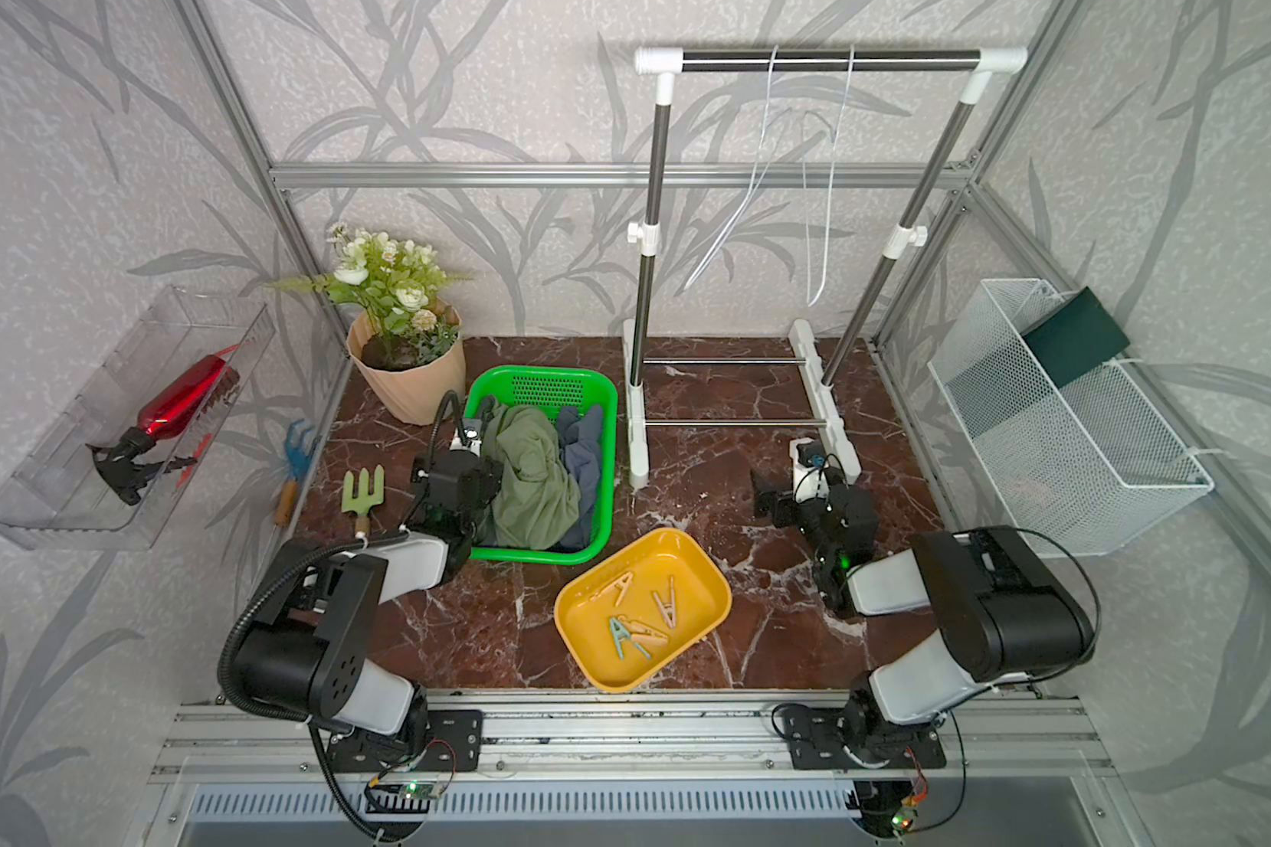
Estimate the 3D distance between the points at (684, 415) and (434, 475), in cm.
55.6
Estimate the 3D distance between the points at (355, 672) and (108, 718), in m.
0.46
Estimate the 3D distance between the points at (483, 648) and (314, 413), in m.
0.62
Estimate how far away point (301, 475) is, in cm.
107.0
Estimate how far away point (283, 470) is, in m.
1.04
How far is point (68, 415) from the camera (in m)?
0.61
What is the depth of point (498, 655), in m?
0.82
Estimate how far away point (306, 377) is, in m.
1.14
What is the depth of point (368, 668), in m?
0.55
